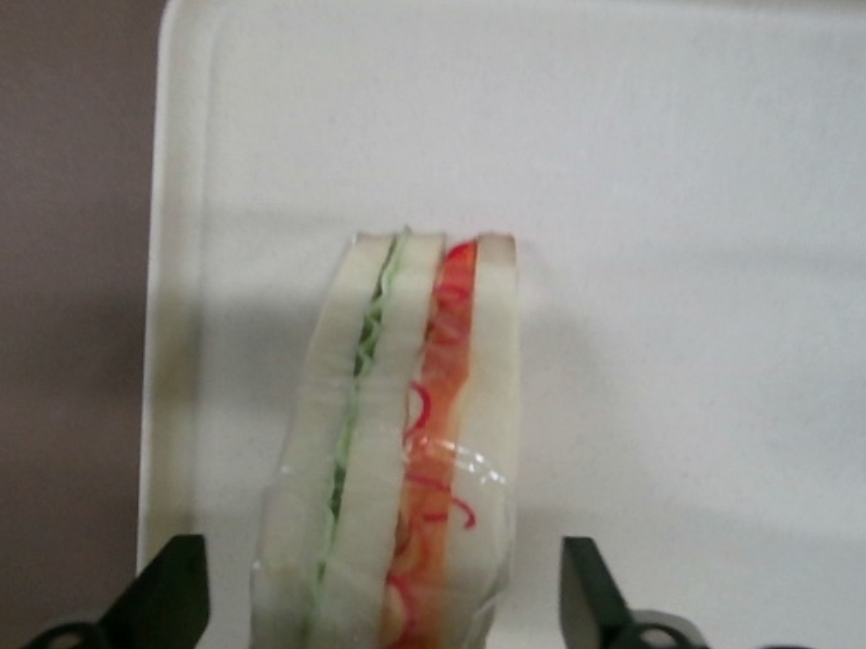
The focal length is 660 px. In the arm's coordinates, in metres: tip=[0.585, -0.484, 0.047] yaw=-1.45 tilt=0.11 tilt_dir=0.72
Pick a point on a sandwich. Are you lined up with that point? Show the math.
Sandwich: pixel (392, 484)
Where the gripper would land: (389, 550)
Error right in the picture ~ 0.004 m
Error up in the picture ~ 0.022 m
Picture right, in the arm's axes = (cos(yaw), sin(yaw)) = (cos(-1.45), sin(-1.45)) = (0.121, -0.993)
Picture up, in the arm's axes = (-sin(yaw), cos(yaw)) = (0.993, 0.121)
Move = error right * picture right + error up * picture up = 0.004 * (0.121, -0.993) + 0.022 * (0.993, 0.121) = (0.022, -0.001) m
Target = tip + move = (0.585, -0.484) + (0.022, -0.001) = (0.607, -0.485) m
Length of the move = sqrt(0.022**2 + (-0.001)**2) = 0.022 m
Lined up (within 0.02 m)? 0.022 >= 0.02, so no
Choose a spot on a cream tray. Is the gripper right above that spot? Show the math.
Cream tray: pixel (708, 262)
Where the gripper would land: (389, 550)
Error right in the picture ~ 0.090 m
Error up in the picture ~ 0.071 m
Picture right, in the arm's axes = (cos(yaw), sin(yaw)) = (cos(-1.45), sin(-1.45)) = (0.121, -0.993)
Picture up, in the arm's axes = (-sin(yaw), cos(yaw)) = (0.993, 0.121)
Move = error right * picture right + error up * picture up = 0.090 * (0.121, -0.993) + 0.071 * (0.993, 0.121) = (0.081, -0.081) m
Target = tip + move = (0.585, -0.484) + (0.081, -0.081) = (0.666, -0.565) m
Length of the move = sqrt(0.081**2 + (-0.081)**2) = 0.115 m
Lined up (within 0.02 m)? 0.115 >= 0.02, so no
